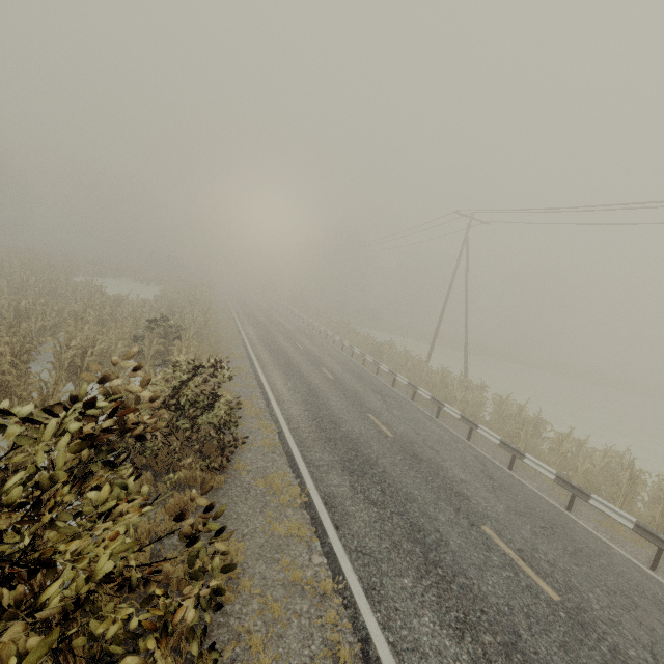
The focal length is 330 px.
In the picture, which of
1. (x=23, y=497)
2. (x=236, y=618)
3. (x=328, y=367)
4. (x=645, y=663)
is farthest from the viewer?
(x=328, y=367)

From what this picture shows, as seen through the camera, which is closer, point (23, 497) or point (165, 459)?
point (23, 497)

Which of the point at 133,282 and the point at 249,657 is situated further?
the point at 133,282

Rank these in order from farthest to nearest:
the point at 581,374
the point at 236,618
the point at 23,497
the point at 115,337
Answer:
the point at 581,374 → the point at 115,337 → the point at 236,618 → the point at 23,497

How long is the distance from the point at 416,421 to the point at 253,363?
819 cm

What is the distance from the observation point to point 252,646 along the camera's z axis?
4.20 meters

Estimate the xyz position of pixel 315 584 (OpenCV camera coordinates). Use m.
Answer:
(-0.26, 4.09, 5.37)

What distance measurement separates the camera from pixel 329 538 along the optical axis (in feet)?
20.5

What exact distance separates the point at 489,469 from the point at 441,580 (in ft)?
19.2

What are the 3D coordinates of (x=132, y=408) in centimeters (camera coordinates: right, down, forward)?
(-191, 73, 317)

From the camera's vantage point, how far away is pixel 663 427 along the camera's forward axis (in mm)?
29750

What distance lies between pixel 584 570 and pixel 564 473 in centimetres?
693

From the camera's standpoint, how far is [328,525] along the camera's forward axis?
6.55 m

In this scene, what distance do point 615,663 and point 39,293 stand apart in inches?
885

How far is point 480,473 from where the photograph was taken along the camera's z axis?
33.4ft

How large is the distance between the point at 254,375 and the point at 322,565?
10117 millimetres

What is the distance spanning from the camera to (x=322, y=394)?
13.9 meters

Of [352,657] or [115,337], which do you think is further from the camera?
[115,337]

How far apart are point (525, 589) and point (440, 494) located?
2.61 m

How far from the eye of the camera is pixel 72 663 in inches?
130

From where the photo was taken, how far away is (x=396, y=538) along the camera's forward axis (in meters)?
6.53

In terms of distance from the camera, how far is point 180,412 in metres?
6.94
